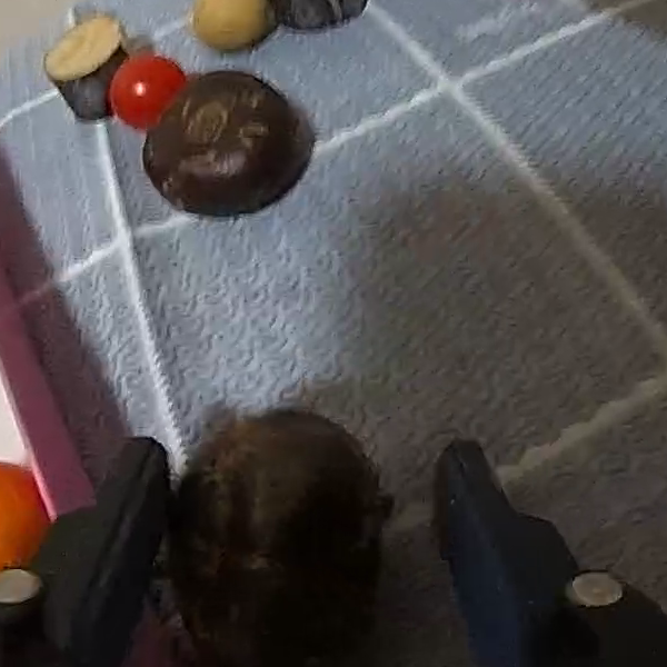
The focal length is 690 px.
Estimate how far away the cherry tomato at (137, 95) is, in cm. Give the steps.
Real size ≈ 2.5 cm
Endpoints: (119, 119), (167, 58)
Size in pixels = √((167 - 119)² + (119 - 58)²) = 78 px
Distance from the camera = focal length × real size / size in pixels = 690 × 2.5 / 78 = 22.1 cm
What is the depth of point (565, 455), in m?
0.123
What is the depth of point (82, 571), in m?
0.078
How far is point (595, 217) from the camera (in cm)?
15.2
